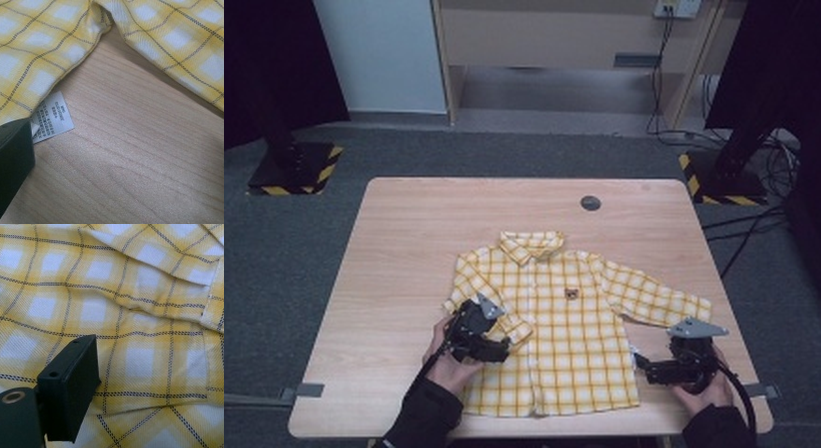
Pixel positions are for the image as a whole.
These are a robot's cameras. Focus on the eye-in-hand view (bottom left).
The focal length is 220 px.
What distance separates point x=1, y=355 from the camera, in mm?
The camera is 131 mm from point x=1, y=355.
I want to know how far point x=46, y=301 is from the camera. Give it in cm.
The camera is 13.6 cm from point x=46, y=301.
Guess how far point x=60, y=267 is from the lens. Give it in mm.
Its depth is about 141 mm.
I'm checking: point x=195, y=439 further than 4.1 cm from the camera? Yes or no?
Yes.
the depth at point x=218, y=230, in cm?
Point x=218, y=230 sits about 12.3 cm away.
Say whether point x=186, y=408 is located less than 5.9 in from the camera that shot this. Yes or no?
Yes.
